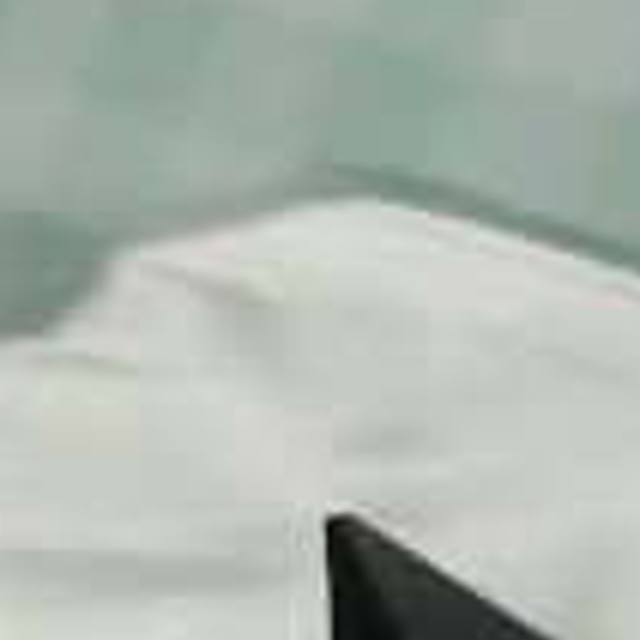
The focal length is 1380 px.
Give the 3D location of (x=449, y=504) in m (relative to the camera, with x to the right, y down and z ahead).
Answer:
(0.035, 0.050, 0.383)

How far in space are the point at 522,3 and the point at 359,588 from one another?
0.772 feet

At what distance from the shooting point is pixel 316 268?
39.7cm

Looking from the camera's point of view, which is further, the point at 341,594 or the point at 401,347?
the point at 401,347

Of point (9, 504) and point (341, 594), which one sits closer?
point (341, 594)

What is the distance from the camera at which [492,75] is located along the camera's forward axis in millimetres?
378

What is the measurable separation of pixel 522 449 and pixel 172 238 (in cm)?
12.1

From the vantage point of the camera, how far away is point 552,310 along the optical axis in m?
0.373

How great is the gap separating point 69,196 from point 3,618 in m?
0.135

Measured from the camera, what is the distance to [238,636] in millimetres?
406

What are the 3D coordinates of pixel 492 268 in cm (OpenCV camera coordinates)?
(4.5, -1.4, 37.8)

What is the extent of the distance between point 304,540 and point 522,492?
0.064 meters

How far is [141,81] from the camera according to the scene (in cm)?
42.1

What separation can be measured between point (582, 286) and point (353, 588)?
205 millimetres

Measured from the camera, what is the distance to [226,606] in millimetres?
408

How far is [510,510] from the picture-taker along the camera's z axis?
0.377 meters

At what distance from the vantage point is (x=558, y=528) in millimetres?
372

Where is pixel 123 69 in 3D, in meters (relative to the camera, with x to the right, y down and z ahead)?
(-0.061, -0.078, 0.424)

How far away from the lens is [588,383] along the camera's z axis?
14.55 inches

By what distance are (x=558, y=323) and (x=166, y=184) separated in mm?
125
